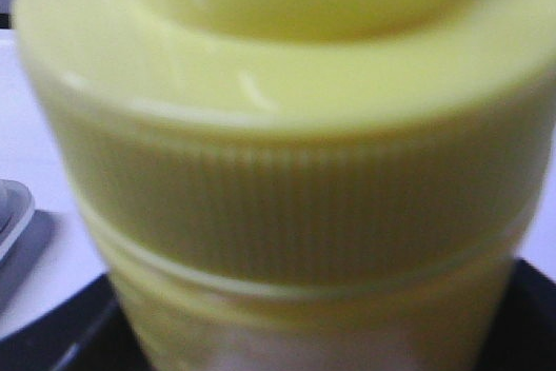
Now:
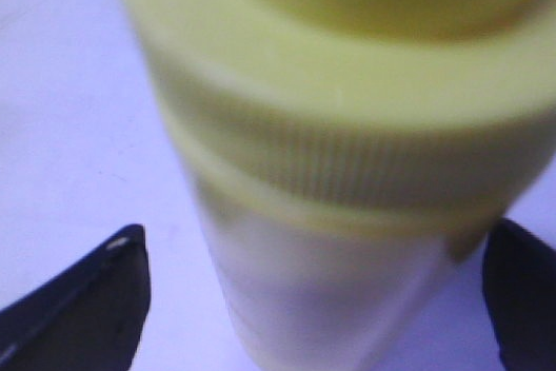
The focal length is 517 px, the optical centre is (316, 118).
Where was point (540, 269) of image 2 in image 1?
on the gripper
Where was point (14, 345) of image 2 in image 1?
on the gripper
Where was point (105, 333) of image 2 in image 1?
on the gripper
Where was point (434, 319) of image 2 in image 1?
out of view
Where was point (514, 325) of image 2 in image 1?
on the gripper
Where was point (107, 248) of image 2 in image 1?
on the gripper
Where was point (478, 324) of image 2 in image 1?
out of view
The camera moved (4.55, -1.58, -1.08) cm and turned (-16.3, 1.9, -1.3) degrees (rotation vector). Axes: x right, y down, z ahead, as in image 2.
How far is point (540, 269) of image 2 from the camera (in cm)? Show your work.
Same point in image 1: it moves with the camera, so can't triangulate
Depth by eye ~ 9.2 cm
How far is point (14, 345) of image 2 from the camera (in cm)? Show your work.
Same point in image 1: it moves with the camera, so can't triangulate
Depth by eye ~ 6.9 cm
